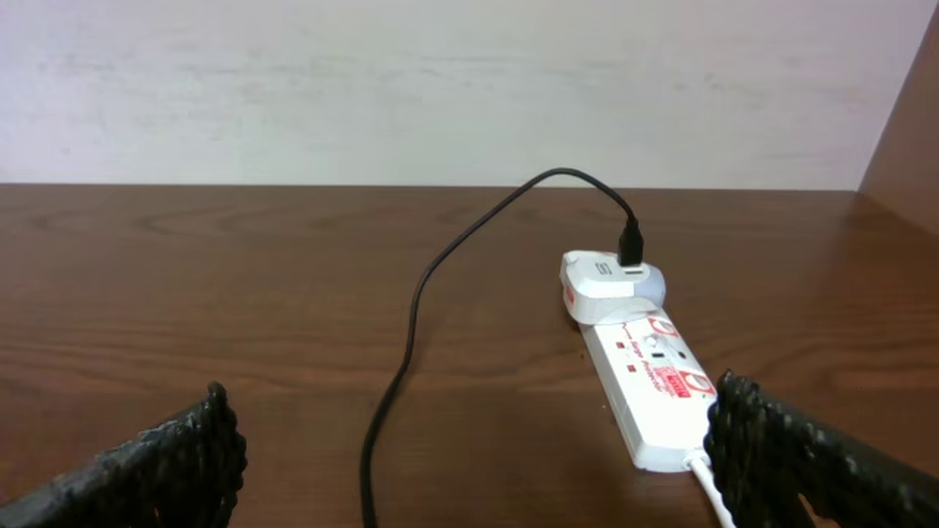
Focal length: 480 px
how far in front of the tool tip is the strip at <646, 383>, along the approach
Reply in plain English.

About 17.0 centimeters.

Quick one: is the strip at <646, 383> leftward of the tool tip? Yes or no?

No

